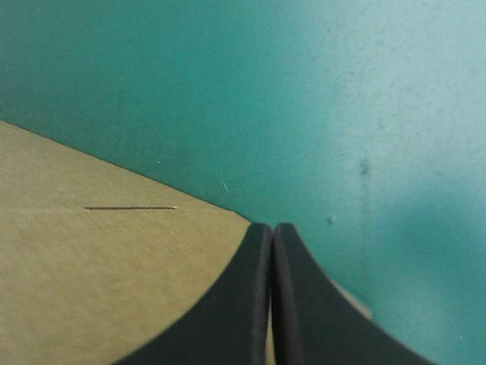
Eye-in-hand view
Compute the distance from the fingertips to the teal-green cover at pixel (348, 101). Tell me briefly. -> Looks like 150 mm.
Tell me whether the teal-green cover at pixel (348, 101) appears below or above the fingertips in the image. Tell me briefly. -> In the image, the teal-green cover at pixel (348, 101) is above the fingertips.
